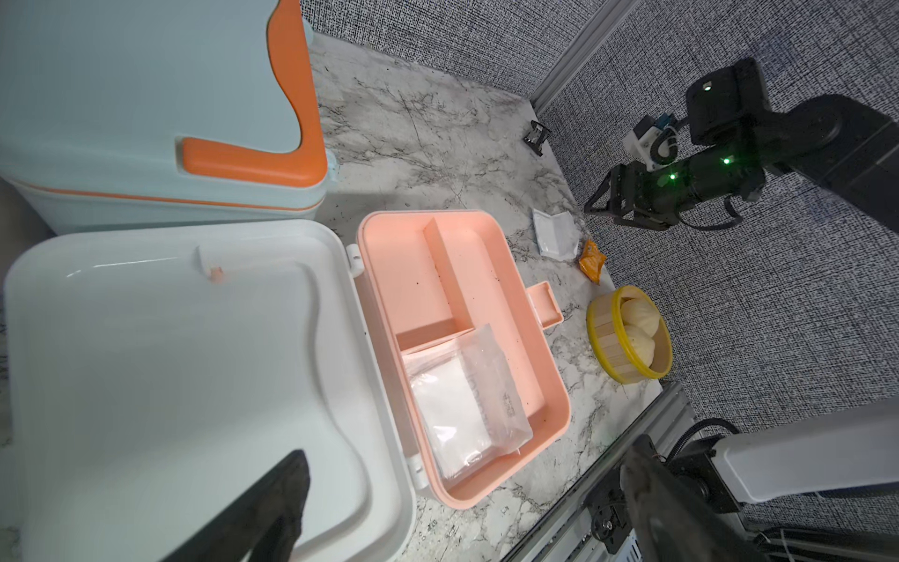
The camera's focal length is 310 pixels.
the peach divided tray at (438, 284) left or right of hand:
left
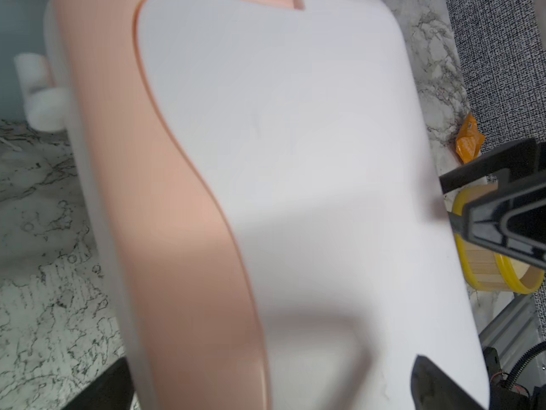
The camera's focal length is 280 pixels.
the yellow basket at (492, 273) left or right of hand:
right
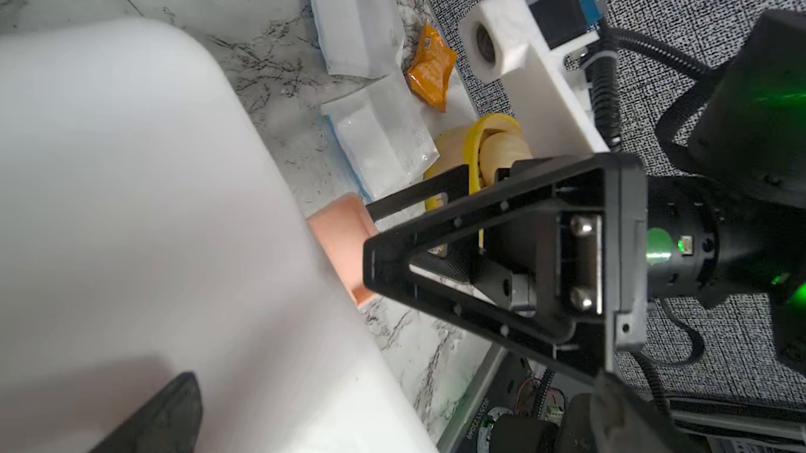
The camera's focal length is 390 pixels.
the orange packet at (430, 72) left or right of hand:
right
